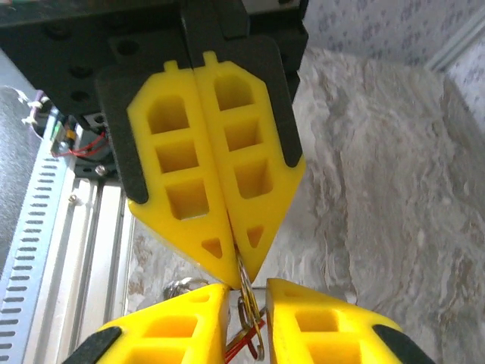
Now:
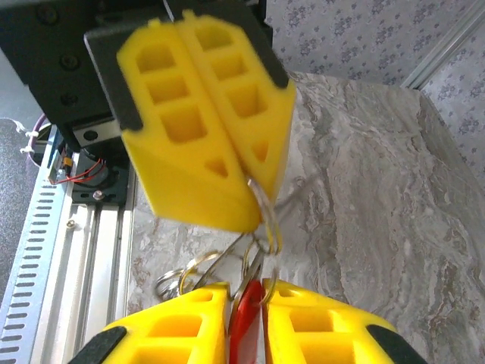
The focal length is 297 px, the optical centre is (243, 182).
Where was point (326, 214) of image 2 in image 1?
[338, 200]
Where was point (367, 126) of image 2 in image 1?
[385, 109]
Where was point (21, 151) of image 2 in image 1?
[24, 121]
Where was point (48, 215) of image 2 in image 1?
[50, 189]
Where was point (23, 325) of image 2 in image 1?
[22, 298]
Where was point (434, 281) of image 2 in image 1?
[447, 274]
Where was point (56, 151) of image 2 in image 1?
[59, 123]
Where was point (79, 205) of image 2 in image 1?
[82, 180]
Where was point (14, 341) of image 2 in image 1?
[13, 314]
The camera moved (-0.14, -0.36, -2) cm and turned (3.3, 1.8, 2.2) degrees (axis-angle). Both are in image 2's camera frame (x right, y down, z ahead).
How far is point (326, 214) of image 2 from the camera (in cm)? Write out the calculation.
Same point in image 1: (338, 200)
Lens distortion: small
With the camera's turn undone = (338, 200) rotated by (-3.3, -1.8, -2.2) degrees = (329, 214)
Parallax in x = 329 - 326 = 3 px, too small to triangulate
Depth ~ 50.0 cm
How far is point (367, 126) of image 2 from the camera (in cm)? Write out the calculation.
Same point in image 1: (385, 109)
Lens distortion: small
With the camera's turn undone = (385, 109) rotated by (-3.3, -1.8, -2.2) degrees = (370, 123)
Parallax in x = 370 - 367 = 3 px, too small to triangulate
Depth ~ 65.5 cm
